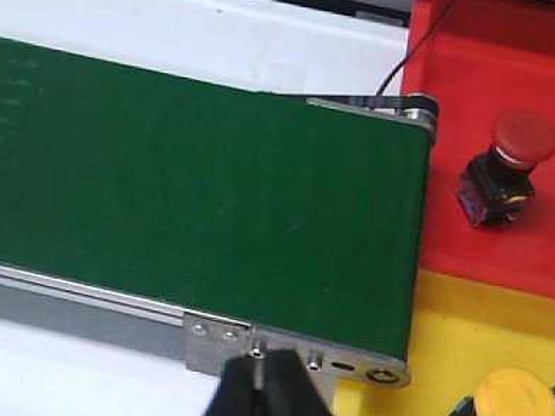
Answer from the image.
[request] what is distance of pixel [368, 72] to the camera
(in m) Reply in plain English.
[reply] The range from the camera to pixel [368, 72] is 0.541 metres.
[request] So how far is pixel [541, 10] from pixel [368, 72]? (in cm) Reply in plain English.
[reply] Between pixel [541, 10] and pixel [368, 72], the distance is 13.2 centimetres.
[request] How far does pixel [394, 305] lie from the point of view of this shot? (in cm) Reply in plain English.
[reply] The z-distance from the camera to pixel [394, 305] is 35.4 centimetres.
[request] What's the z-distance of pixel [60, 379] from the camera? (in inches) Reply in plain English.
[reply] In this image, the depth of pixel [60, 379] is roughly 15.3 inches.
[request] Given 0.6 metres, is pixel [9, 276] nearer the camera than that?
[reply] yes
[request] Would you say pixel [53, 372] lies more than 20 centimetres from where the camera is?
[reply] yes
